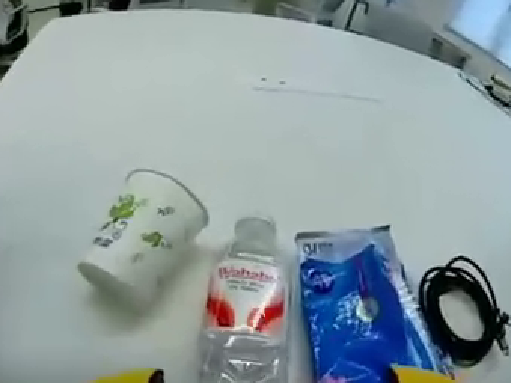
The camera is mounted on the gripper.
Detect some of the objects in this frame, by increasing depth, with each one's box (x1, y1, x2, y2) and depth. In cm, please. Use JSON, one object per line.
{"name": "white paper cup", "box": [78, 169, 208, 309], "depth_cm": 18.6}
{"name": "coiled black cable", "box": [418, 256, 511, 366], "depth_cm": 29.9}
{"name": "office chair", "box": [360, 3, 434, 56], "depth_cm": 139.5}

